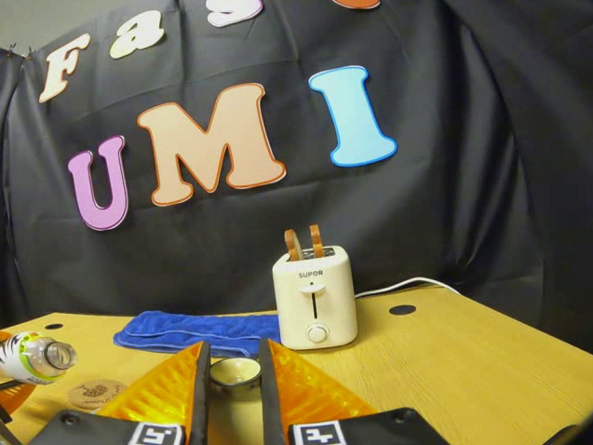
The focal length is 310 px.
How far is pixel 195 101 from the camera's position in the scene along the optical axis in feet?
2.560

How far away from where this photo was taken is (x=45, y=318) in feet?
2.156

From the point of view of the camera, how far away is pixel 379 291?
69.5 cm

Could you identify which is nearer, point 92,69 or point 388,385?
point 388,385

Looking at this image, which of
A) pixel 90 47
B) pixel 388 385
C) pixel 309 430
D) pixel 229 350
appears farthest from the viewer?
pixel 90 47

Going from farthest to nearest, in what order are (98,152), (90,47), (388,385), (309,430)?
(90,47) > (98,152) > (388,385) > (309,430)

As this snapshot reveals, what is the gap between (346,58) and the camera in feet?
2.491

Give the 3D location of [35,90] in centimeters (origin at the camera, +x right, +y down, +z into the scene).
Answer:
(-114.1, -69.1, 84.5)

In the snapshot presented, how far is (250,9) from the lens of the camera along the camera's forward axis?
0.843 m

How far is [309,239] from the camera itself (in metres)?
0.733

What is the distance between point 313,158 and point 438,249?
40.2cm

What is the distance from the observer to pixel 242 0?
857 millimetres

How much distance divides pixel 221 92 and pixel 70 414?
35.35 inches

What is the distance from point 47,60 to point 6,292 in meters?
1.271

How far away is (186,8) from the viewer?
0.880 m

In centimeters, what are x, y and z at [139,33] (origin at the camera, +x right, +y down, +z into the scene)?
(-59.4, -88.6, 86.8)

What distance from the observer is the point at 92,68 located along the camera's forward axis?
0.854 m

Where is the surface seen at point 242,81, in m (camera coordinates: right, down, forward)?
(-0.143, -0.471, 0.786)

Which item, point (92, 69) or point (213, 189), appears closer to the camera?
point (213, 189)

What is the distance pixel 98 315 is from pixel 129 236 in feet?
1.046

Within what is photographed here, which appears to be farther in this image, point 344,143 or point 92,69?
point 92,69

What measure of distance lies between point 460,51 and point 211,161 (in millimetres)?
828

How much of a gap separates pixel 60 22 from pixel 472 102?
2077 mm
